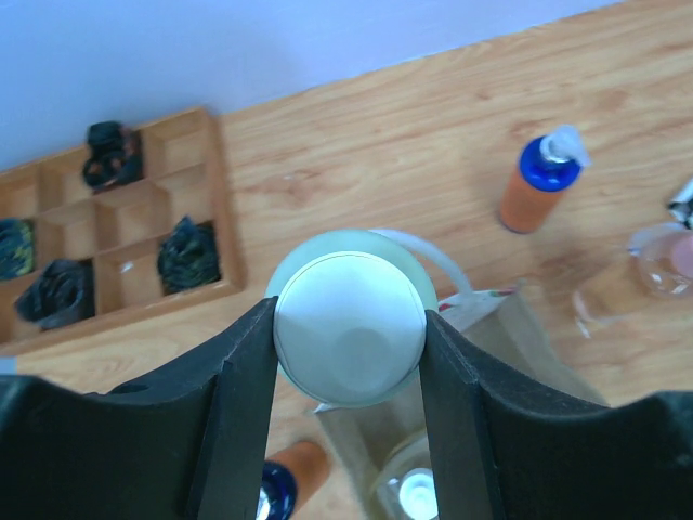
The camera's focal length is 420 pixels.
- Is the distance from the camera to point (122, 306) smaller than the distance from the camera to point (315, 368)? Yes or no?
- no
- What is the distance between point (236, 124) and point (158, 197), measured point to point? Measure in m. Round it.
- 0.15m
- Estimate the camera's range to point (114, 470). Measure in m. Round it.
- 0.05m
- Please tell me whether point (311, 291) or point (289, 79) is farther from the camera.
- point (289, 79)
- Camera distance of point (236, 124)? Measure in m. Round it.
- 0.62m
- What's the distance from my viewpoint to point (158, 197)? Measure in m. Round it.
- 0.58m
